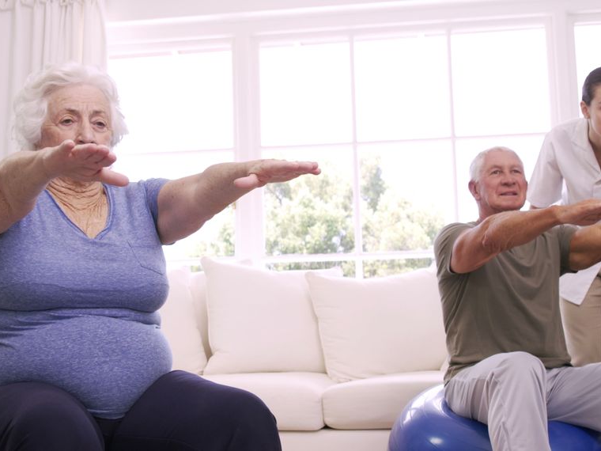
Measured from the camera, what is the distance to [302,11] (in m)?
4.04

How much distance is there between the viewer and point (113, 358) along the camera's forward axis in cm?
153

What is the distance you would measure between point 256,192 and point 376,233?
659mm

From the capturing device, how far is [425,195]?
3.94m

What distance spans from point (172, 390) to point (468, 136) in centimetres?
273

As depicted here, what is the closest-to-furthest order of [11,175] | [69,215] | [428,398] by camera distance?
[11,175], [69,215], [428,398]

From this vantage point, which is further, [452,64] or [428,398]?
[452,64]

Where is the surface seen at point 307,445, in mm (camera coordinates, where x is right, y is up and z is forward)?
(26, -825, 2883)

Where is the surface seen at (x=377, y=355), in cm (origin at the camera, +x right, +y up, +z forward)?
(32, -53, 314)

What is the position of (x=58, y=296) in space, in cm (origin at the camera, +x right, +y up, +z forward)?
(-47, -14, 152)

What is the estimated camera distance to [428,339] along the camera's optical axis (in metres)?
3.16

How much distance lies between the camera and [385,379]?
115 inches

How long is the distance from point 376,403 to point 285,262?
1.36m

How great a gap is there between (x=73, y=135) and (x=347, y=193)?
7.88ft

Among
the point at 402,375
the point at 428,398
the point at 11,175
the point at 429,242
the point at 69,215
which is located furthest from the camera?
the point at 429,242

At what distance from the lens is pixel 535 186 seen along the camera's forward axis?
281 cm

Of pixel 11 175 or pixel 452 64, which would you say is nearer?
pixel 11 175

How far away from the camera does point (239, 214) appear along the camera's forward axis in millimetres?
4050

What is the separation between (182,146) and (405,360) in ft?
5.95

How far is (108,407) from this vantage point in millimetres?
1514

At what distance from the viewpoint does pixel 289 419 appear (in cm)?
287

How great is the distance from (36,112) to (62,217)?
27 cm
